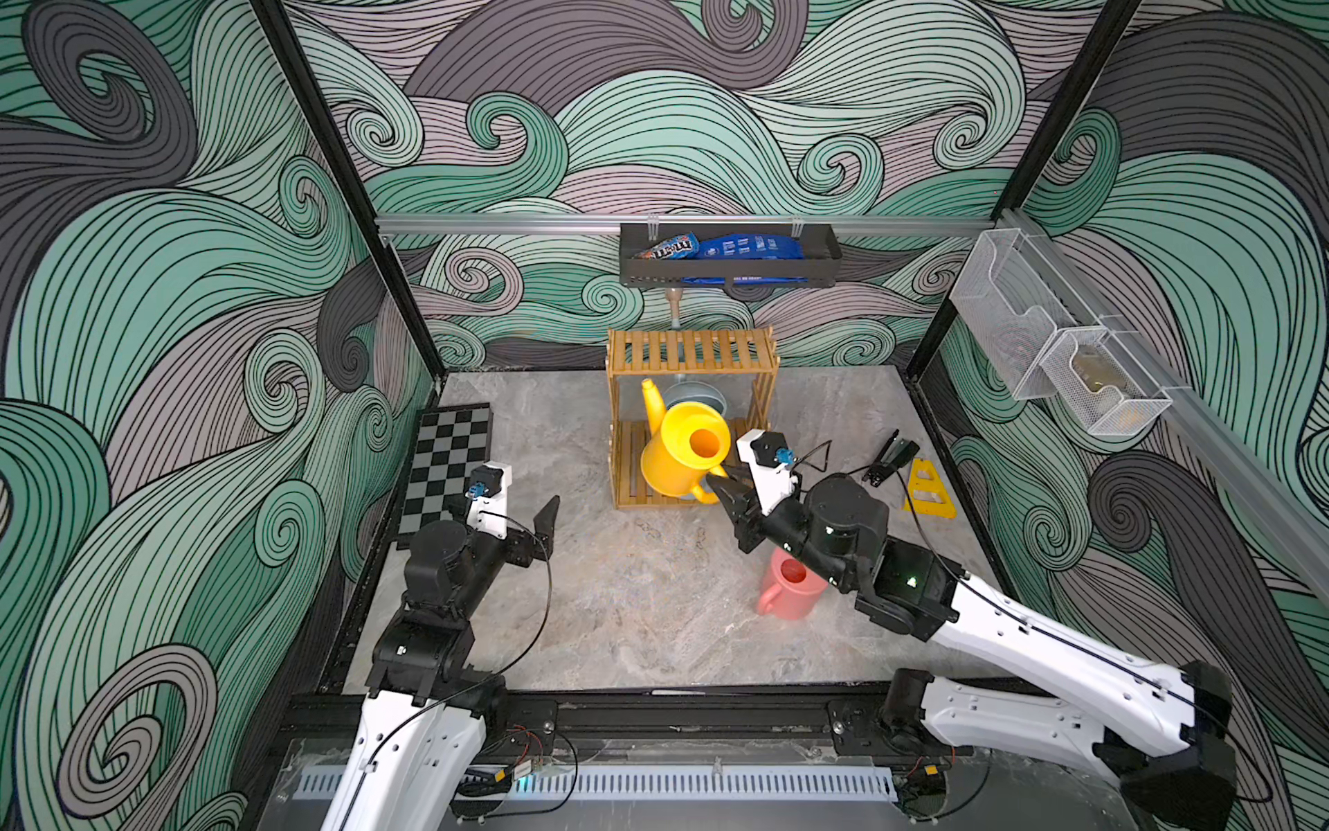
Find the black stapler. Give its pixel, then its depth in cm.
(900, 451), 105.0 cm
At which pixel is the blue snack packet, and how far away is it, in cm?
(788, 246), 94.2 cm
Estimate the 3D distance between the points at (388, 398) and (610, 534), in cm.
55.9
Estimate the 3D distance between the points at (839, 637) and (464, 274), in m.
1.01
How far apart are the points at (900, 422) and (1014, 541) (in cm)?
31.6
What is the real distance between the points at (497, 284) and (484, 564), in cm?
69.2
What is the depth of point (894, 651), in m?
0.82
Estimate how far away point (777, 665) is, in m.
0.81
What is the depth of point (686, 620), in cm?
85.3
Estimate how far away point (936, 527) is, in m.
0.97
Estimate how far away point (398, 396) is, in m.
1.10
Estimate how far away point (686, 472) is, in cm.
62.7
